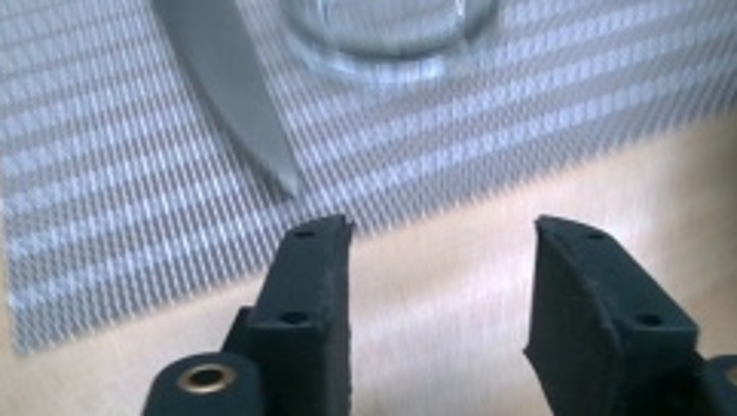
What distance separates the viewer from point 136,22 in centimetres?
18.3

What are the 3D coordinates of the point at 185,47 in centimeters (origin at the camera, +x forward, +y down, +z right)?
(17.0, -4.0, -4.6)

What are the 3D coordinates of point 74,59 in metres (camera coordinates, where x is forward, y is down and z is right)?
(0.176, -0.039, -0.076)

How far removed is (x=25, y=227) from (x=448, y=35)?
10.6 cm

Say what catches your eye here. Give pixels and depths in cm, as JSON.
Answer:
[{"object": "knife", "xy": [212, 35], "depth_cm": 17.3}]

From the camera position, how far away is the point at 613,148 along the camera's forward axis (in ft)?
0.501

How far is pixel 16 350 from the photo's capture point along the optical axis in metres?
0.128

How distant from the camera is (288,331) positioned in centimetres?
7.2

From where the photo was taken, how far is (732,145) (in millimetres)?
152

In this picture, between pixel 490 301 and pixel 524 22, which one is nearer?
pixel 490 301

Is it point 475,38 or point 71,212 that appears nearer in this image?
point 71,212

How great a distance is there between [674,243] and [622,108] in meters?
0.039

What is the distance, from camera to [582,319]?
0.080 meters

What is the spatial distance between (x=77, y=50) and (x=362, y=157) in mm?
85

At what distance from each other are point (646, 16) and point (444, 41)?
5.9 cm

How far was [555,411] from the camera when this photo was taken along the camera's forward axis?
88 millimetres

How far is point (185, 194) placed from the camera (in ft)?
0.487

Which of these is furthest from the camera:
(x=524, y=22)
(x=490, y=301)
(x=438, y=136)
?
(x=524, y=22)
